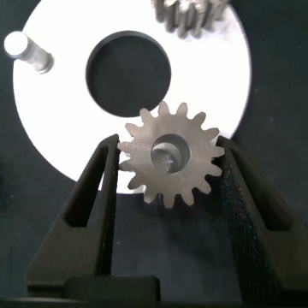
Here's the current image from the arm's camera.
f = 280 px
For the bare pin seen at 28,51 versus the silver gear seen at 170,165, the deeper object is the bare pin.
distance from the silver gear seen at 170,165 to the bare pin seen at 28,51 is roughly 4 inches
